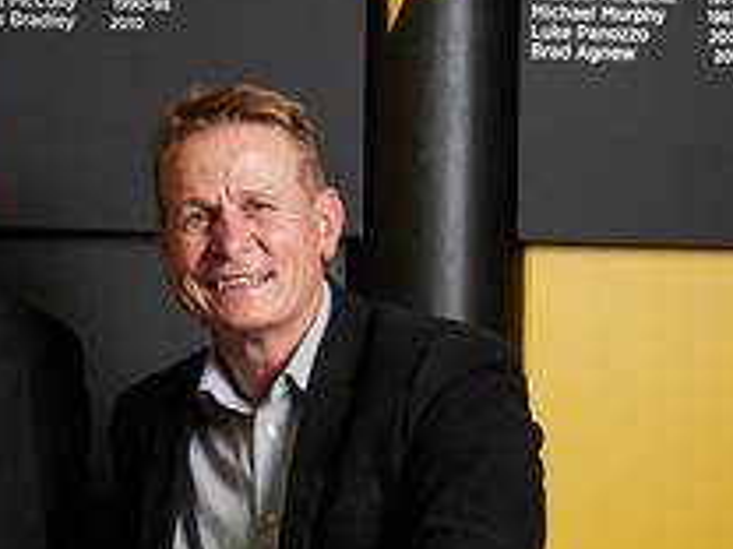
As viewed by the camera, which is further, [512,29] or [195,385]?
[512,29]

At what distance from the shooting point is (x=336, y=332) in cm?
237

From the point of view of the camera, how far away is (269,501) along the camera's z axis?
232 cm

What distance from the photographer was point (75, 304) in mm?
2841

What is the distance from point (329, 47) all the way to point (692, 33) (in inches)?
19.4

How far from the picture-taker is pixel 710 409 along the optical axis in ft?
9.46

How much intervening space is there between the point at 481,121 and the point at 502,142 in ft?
0.14

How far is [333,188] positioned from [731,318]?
61 centimetres

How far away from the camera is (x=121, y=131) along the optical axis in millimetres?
2841

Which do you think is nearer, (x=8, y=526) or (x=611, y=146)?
(x=8, y=526)

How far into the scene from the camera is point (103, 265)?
285 cm

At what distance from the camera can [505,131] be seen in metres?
2.89

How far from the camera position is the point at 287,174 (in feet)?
7.62

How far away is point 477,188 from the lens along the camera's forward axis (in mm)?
2876

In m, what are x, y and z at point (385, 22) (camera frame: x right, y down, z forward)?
(0.02, -0.35, 2.89)

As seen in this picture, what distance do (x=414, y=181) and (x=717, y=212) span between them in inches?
16.2

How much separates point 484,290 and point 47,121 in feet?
2.13

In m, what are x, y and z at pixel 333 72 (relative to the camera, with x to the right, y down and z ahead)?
(-0.05, -0.28, 2.87)

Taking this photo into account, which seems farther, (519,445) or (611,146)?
(611,146)

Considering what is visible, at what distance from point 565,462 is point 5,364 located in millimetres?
816

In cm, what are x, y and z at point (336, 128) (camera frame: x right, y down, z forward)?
(-4, -20, 287)
